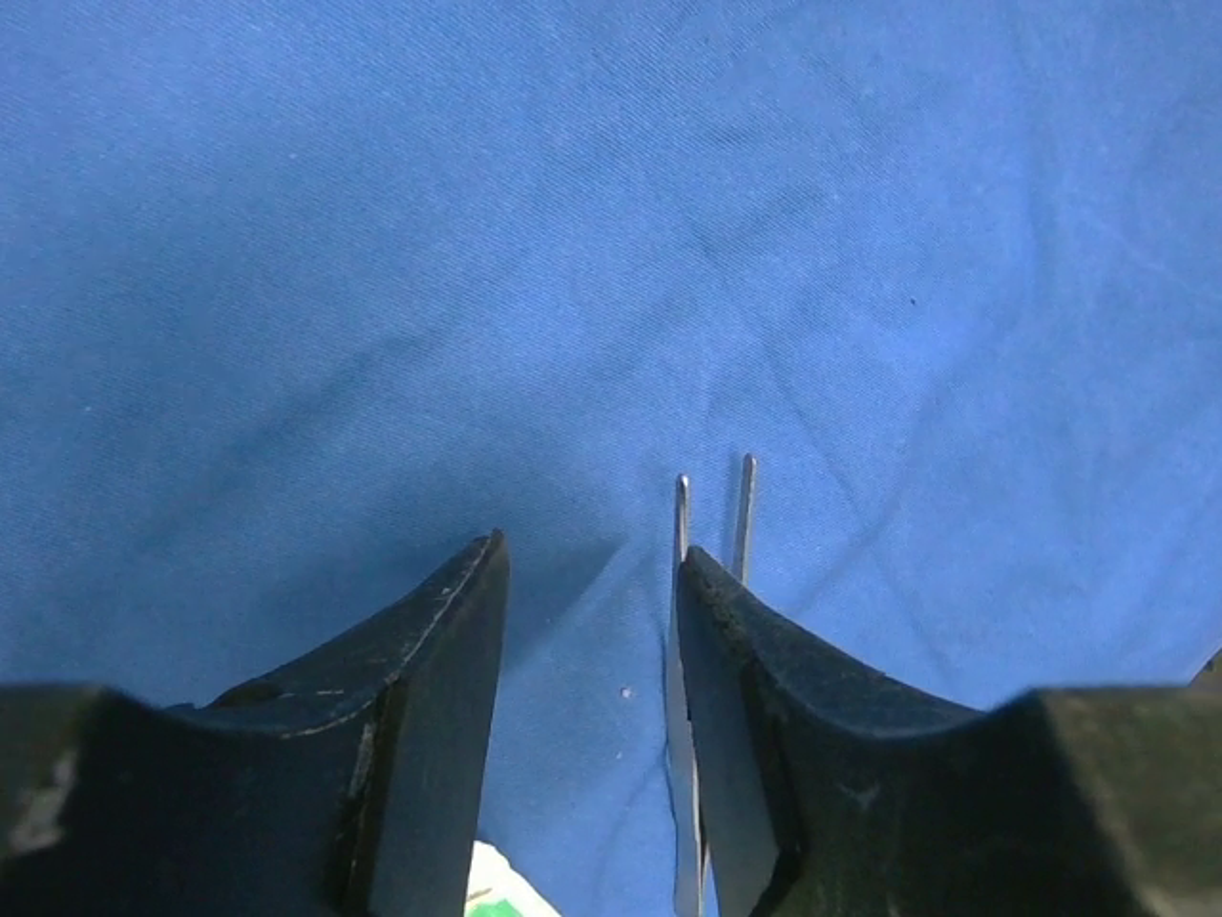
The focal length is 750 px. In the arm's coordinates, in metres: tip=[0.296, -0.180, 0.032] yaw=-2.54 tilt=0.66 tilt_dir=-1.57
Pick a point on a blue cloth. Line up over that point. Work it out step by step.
Blue cloth: at (379, 281)
Where the gripper would land: (566, 536)
Offset right in the image ≈ -0.034 m
Offset up in the image ≈ 0.054 m
Image right, in the arm's axes = (cos(yaw), sin(yaw)) = (cos(-2.54), sin(-2.54)) = (-0.824, -0.566)
Image up, in the arm's axes = (-sin(yaw), cos(yaw)) = (0.566, -0.824)
Move = offset right × image right + offset up × image up = -0.034 × (-0.824, -0.566) + 0.054 × (0.566, -0.824) = (0.059, -0.025) m
New position = tip + move = (0.296, -0.180) + (0.059, -0.025) = (0.355, -0.205) m
Distance to move = √(0.059² + (-0.025)²) = 0.064 m
Lined up before moving (within 0.02 m)? 0.064 ≥ 0.02, so no
